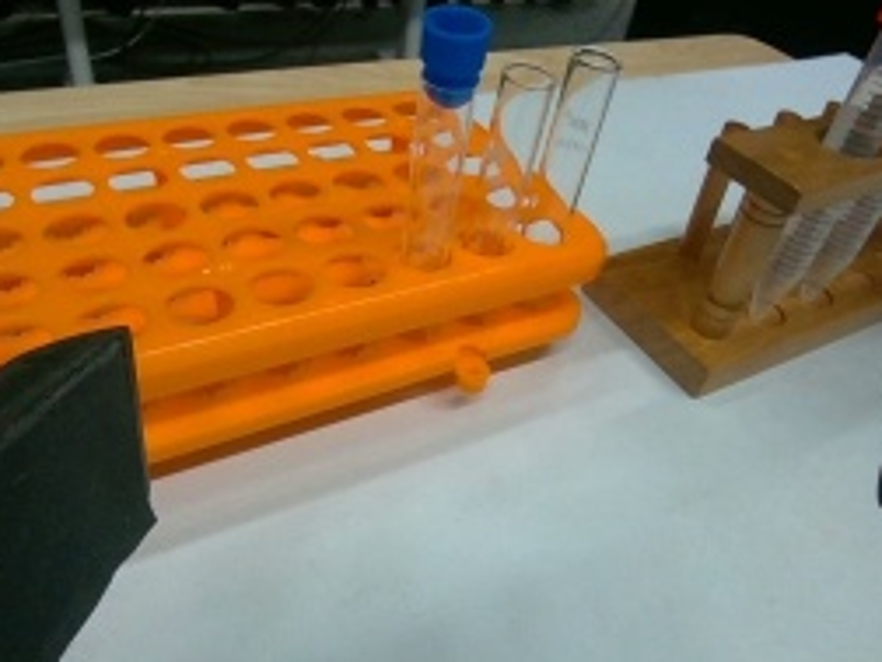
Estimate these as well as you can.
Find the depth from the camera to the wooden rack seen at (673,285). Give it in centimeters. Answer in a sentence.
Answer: In camera coordinates, the wooden rack seen at (673,285) has a depth of 29.7 cm.
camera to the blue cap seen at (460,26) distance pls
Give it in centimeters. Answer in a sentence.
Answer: From the lens, the blue cap seen at (460,26) is about 18.2 cm away.
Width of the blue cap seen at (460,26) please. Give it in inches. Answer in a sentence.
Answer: The true width of the blue cap seen at (460,26) is 0.6 in.
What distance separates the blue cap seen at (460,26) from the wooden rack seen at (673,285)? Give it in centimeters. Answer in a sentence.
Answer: The vector from the blue cap seen at (460,26) to the wooden rack seen at (673,285) has a length of 15.4 cm.
